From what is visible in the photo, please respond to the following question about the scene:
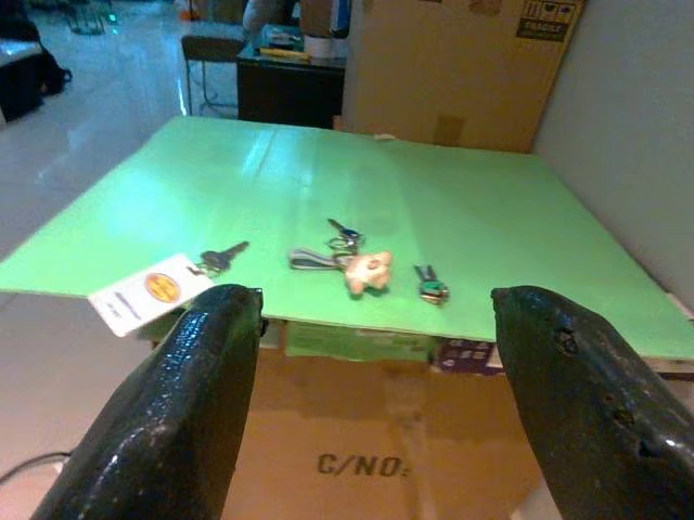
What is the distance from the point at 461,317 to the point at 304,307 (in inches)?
5.27

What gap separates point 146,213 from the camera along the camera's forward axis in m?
0.457

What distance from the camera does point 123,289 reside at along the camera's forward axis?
35.0 centimetres

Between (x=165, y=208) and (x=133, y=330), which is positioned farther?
(x=165, y=208)

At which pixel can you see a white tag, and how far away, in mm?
(151,289), 353 mm

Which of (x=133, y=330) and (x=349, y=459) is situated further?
(x=349, y=459)

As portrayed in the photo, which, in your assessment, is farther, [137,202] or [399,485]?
[399,485]

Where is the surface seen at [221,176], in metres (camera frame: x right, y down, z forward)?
(-0.160, -0.103, 0.552)

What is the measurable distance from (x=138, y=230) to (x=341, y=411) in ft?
0.969

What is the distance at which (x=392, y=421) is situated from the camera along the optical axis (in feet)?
1.704

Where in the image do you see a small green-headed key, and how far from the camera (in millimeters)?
[431, 285], 398 millimeters

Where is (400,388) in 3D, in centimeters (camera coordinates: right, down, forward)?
(5.8, 14.4, 48.1)

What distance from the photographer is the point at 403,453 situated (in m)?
0.564

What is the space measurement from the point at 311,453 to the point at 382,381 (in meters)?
0.169

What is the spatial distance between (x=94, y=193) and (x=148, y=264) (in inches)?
6.50

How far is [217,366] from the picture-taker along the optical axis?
2.68 inches

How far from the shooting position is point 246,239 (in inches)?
17.09

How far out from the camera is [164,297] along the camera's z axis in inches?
13.66

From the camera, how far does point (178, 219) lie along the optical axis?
1.483 ft
